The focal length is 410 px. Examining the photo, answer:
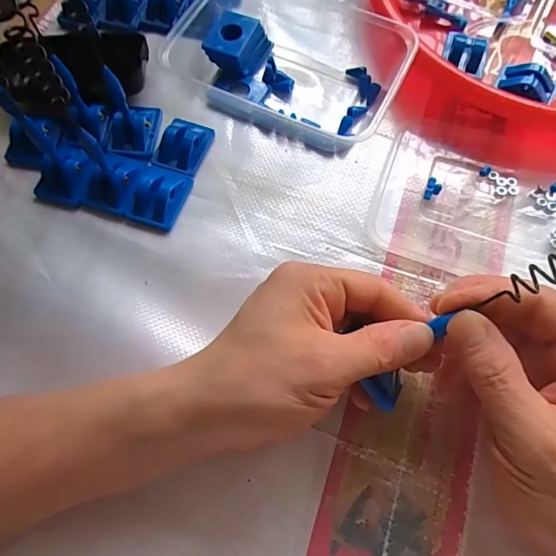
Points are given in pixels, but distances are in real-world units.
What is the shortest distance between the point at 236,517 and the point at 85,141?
238 mm

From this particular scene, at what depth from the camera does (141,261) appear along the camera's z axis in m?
0.28

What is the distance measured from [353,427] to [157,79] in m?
0.31

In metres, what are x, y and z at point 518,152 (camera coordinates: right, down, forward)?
(0.178, -0.093, 0.302)

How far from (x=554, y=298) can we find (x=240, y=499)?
18.4 centimetres

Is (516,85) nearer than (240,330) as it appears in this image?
No

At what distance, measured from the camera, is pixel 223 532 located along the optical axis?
213 mm

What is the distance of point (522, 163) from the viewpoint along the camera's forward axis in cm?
30.1

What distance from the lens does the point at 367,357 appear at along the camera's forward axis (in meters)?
0.18

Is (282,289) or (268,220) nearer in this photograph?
(282,289)

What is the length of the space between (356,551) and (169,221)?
228 millimetres

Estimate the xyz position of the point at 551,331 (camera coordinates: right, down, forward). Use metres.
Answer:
(0.121, 0.024, 0.180)

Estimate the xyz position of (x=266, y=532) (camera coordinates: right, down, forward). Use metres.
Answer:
(-0.006, 0.135, 0.217)

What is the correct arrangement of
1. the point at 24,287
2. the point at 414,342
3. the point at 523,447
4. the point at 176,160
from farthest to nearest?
the point at 176,160
the point at 24,287
the point at 414,342
the point at 523,447

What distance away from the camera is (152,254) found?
0.915 ft

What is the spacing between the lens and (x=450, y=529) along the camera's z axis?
0.21 metres

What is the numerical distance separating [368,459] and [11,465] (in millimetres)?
175

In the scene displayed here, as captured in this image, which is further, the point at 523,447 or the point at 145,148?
the point at 145,148

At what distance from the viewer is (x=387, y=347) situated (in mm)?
187

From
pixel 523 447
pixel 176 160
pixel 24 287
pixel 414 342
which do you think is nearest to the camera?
pixel 523 447

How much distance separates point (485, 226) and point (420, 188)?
51 millimetres

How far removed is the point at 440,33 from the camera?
35.9cm

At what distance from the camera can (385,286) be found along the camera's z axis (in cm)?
20.5
